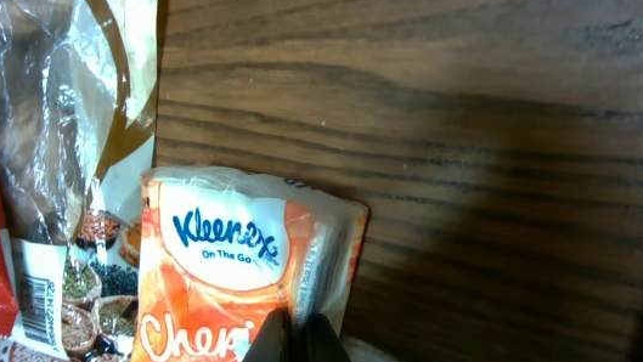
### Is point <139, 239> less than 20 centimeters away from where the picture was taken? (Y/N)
Y.

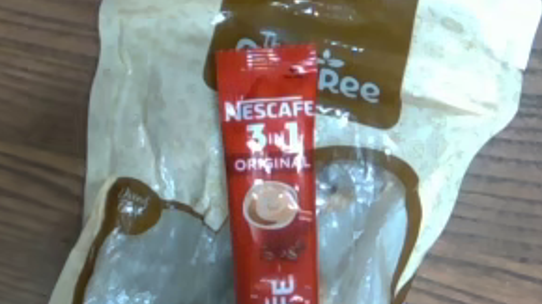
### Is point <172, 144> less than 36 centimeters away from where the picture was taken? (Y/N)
Y.

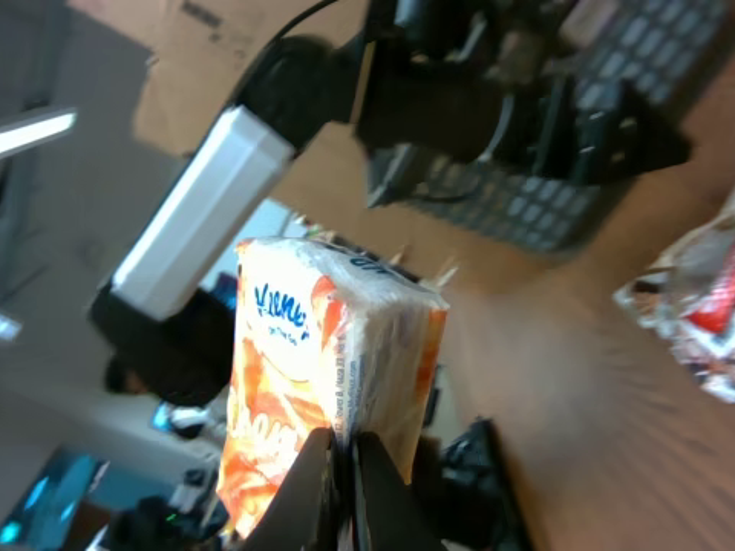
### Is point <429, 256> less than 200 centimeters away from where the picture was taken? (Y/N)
Y.

